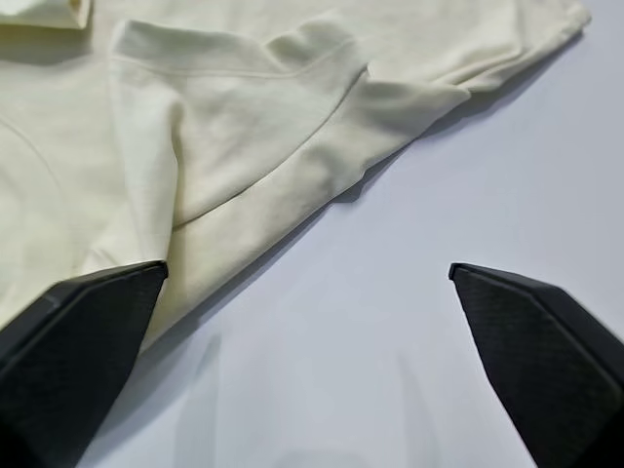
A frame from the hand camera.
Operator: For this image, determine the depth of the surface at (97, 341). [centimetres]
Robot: Its depth is about 6.8 centimetres.
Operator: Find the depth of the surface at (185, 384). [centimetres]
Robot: About 13.2 centimetres.
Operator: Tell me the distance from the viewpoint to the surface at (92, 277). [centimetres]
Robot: Somewhere near 7.2 centimetres.
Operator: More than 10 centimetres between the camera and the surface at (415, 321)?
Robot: yes
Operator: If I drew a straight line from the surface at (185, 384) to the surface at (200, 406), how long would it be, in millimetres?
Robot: Somewhere around 11 millimetres.
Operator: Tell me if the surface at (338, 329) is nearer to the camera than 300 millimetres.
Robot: yes
